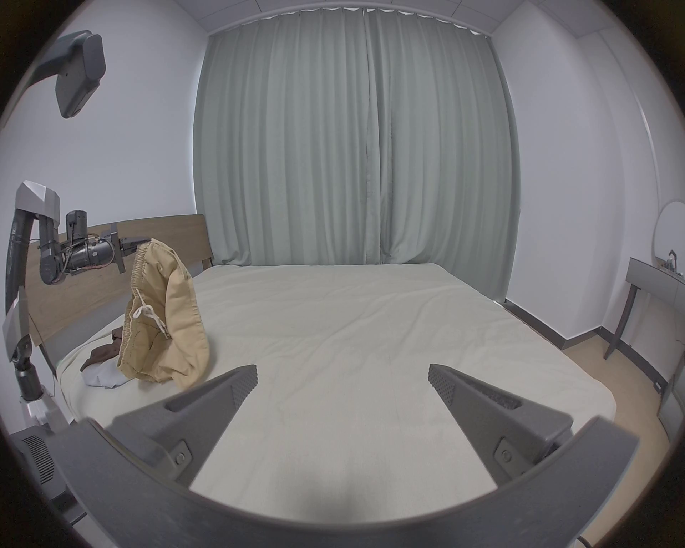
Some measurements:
Prompt: Does pixel 384,355 fall at a range of less than 1000 millimetres from the camera? Reply YES or NO.
Response: YES

Prompt: Does pixel 419,300 fall at a range of less than 2000 millimetres from the camera? Reply YES or NO.
Response: YES

Prompt: Does pixel 498,378 fall at a range of less than 190 millimetres from the camera? Reply YES or NO.
Response: NO

Prompt: Does pixel 495,317 fall at a range of less than 1000 millimetres from the camera? Reply YES or NO.
Response: YES

Prompt: Does pixel 315,183 fall at a range of less than 700 millimetres from the camera? Reply YES or NO.
Response: NO

Prompt: Does pixel 261,114 fall at a range of less than 2000 millimetres from the camera? Reply YES or NO.
Response: YES

